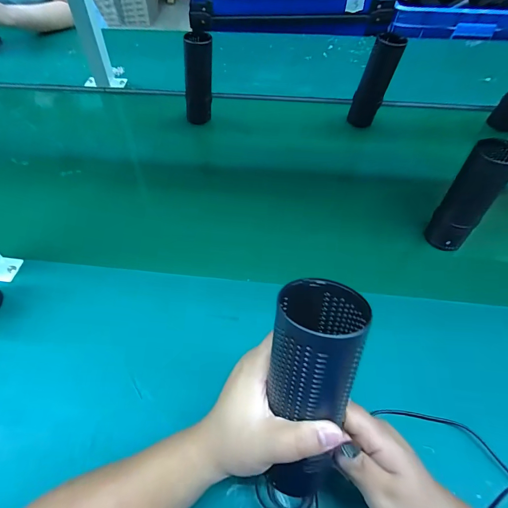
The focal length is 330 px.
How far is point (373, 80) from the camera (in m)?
0.636
